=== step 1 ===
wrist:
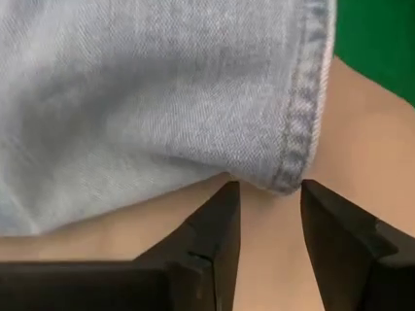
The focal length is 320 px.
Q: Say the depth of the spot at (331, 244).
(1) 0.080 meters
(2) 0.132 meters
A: 1
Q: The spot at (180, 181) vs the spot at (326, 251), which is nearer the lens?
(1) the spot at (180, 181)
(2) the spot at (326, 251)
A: 2
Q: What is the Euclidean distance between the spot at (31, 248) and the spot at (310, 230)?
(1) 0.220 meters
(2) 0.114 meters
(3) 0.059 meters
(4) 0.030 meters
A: 2
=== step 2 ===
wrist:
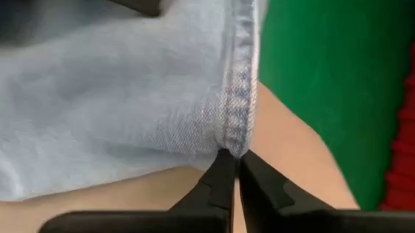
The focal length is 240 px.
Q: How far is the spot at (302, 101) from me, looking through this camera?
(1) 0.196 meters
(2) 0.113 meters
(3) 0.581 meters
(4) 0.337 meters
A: 1
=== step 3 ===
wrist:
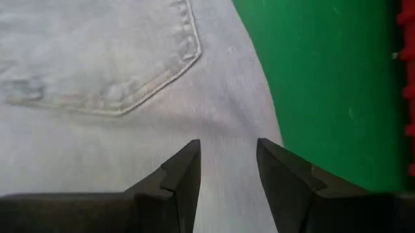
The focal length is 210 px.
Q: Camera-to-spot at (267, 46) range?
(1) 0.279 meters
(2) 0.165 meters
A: 2
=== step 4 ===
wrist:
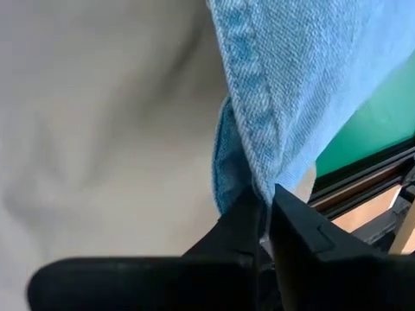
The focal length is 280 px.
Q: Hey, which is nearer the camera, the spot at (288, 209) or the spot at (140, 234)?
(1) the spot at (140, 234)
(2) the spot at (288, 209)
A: 2
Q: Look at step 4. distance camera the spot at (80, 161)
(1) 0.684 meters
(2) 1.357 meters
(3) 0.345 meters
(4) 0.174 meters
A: 4
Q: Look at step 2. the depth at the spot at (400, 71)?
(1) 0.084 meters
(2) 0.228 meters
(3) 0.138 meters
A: 2
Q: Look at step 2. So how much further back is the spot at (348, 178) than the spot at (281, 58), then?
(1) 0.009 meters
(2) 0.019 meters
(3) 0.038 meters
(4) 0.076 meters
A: 3
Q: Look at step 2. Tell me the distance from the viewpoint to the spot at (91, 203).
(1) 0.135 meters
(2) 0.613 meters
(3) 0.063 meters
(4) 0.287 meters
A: 1
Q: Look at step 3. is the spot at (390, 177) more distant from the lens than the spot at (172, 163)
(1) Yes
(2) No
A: 1
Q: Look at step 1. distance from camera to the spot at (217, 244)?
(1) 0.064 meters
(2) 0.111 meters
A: 1
